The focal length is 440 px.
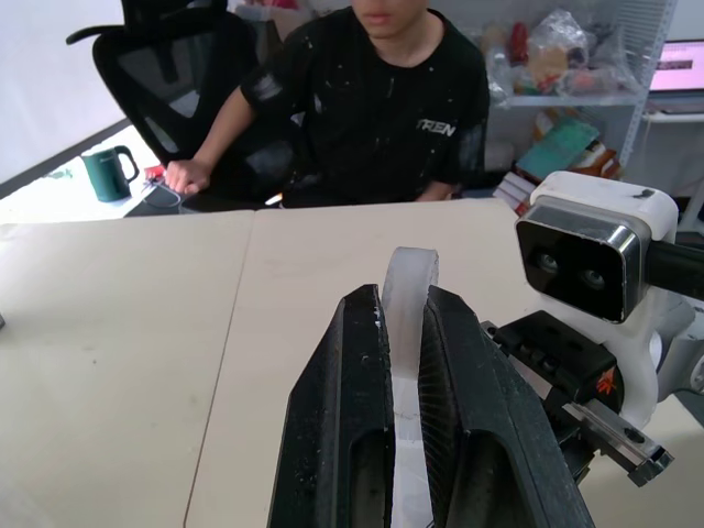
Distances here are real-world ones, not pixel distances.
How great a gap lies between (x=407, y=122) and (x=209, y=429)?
28.35 inches

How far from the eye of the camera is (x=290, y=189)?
3.201ft

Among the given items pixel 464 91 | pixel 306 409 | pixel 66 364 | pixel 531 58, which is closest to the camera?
pixel 306 409

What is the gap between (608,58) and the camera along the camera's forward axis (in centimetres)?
141.2

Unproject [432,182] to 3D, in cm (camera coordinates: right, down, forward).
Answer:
(17.6, -18.7, 95.3)

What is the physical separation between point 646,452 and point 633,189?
0.278 ft

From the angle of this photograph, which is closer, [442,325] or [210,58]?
[442,325]

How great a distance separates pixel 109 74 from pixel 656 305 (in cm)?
101.1

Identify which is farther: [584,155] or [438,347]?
[584,155]

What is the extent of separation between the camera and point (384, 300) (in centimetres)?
9.4

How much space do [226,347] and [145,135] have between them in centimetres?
72.7

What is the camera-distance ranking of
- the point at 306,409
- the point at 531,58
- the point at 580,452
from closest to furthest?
the point at 306,409
the point at 580,452
the point at 531,58

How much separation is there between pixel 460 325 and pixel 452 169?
89.5 centimetres

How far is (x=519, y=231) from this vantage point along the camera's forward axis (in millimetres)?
162

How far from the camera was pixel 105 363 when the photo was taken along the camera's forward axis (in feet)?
1.266

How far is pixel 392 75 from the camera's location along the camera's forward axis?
2.767 feet

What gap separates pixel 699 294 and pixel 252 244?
1.635 feet

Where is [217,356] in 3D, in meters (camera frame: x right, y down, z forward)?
(-0.123, 0.082, 0.394)

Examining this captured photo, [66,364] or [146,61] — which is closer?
[66,364]

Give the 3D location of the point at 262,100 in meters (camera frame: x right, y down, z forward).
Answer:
(-0.189, -0.349, 0.904)

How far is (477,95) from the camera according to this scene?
0.869 meters

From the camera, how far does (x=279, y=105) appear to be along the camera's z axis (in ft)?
2.980

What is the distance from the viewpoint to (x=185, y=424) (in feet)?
1.093
